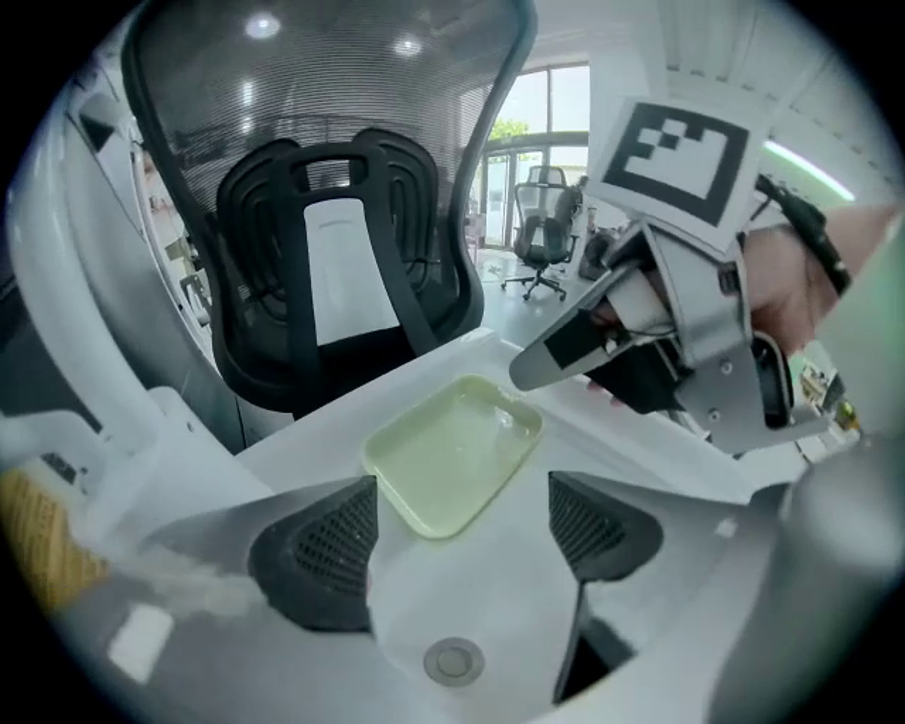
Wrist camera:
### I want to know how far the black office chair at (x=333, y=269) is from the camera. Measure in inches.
7.7 inches

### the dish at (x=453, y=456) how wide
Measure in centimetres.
8.3 centimetres

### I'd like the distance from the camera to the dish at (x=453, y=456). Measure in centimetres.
13.7 centimetres

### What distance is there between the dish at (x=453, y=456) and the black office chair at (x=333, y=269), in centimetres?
21.9 centimetres

